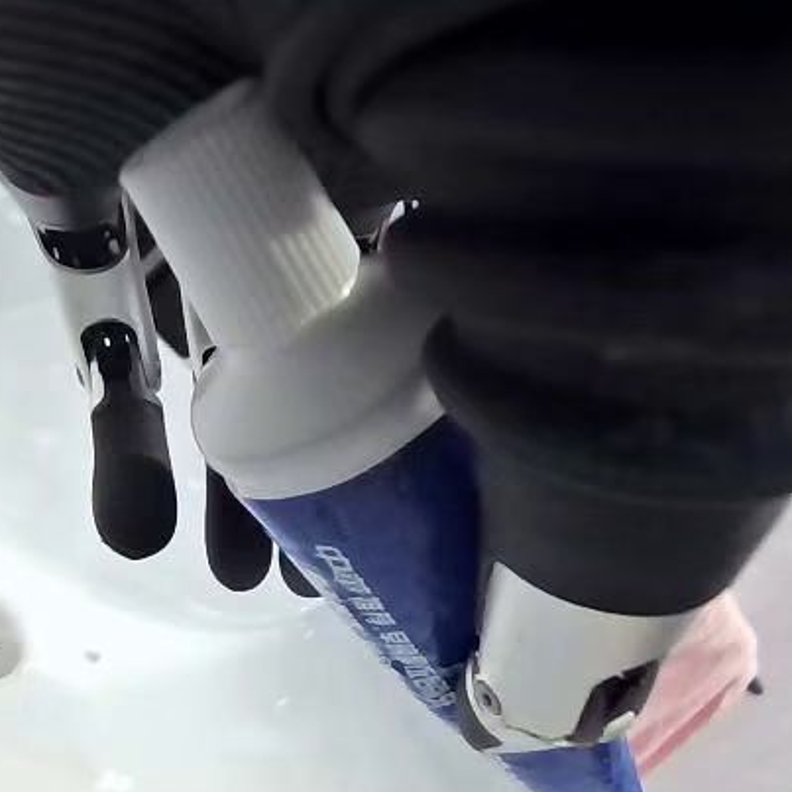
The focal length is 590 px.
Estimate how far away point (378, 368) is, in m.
0.07
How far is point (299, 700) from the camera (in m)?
0.30
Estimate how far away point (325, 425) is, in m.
0.07
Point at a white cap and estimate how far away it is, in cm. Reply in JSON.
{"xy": [256, 242], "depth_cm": 6.2}
